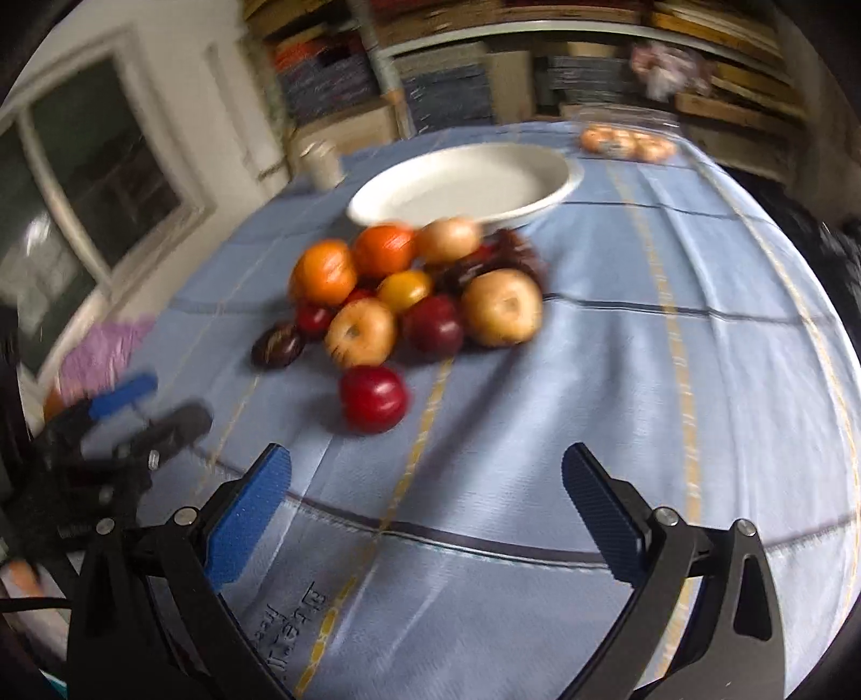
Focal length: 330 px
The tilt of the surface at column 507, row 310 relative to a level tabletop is 38°.
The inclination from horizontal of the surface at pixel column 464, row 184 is 2°.
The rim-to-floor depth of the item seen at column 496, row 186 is 1.3 inches.
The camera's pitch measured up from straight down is 43°.
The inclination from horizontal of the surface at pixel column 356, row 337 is 34°.
